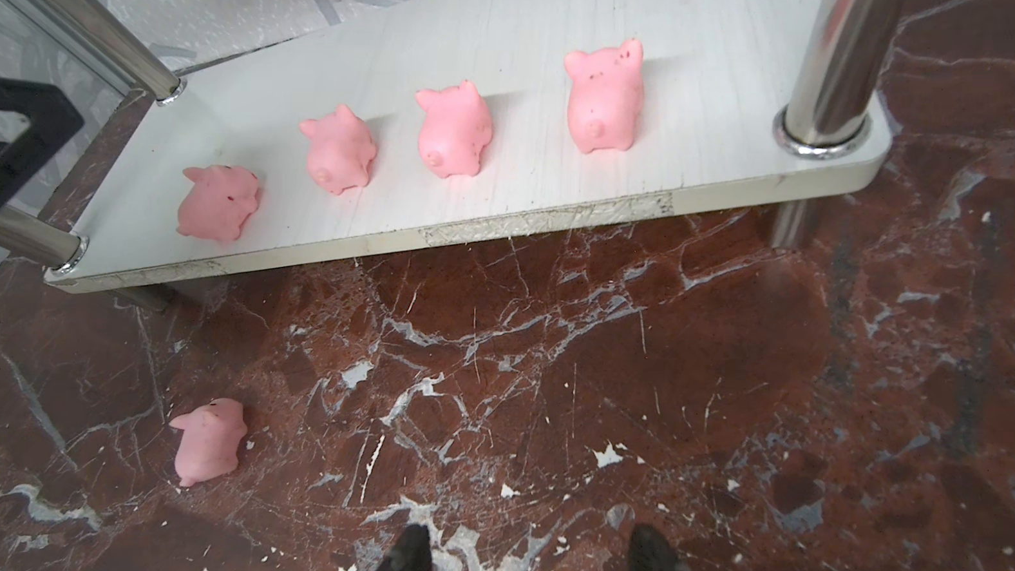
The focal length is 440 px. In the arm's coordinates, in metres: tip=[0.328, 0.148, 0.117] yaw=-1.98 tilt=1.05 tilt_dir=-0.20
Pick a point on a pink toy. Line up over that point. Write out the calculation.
Pink toy: pixel (606, 95)
Where the gripper would land: (605, 559)
Offset right in the picture ≈ 0.032 m
Offset up in the picture ≈ 0.149 m
Picture right, in the arm's axes = (cos(yaw), sin(yaw)) = (cos(-1.98), sin(-1.98)) = (-0.398, -0.917)
Picture up, in the arm's axes = (-sin(yaw), cos(yaw)) = (0.917, -0.398)
Move = offset right * picture right + offset up * picture up = 0.032 * (-0.398, -0.917) + 0.149 * (0.917, -0.398) = (0.124, -0.089) m
Goal = tip + move = (0.328, 0.148) + (0.124, -0.089) = (0.452, 0.059) m
Length of the move = sqrt(0.124^2 + (-0.089)^2) = 0.153 m
Already lined up (within 0.02 m)? 0.153 >= 0.02, so no
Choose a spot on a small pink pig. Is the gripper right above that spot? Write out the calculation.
Small pink pig: pixel (340, 154)
Where the gripper would land: (605, 559)
Offset right in the picture ≈ -0.100 m
Offset up in the picture ≈ 0.166 m
Picture right, in the arm's axes = (cos(yaw), sin(yaw)) = (cos(-1.98), sin(-1.98)) = (-0.398, -0.917)
Picture up, in the arm's axes = (-sin(yaw), cos(yaw)) = (0.917, -0.398)
Move = offset right * picture right + offset up * picture up = -0.100 * (-0.398, -0.917) + 0.166 * (0.917, -0.398) = (0.192, 0.026) m
Goal = tip + move = (0.328, 0.148) + (0.192, 0.026) = (0.520, 0.174) m
Length of the move = sqrt(0.192^2 + 0.026^2) = 0.194 m
Lined up (within 0.02 m)? 0.194 >= 0.02, so no
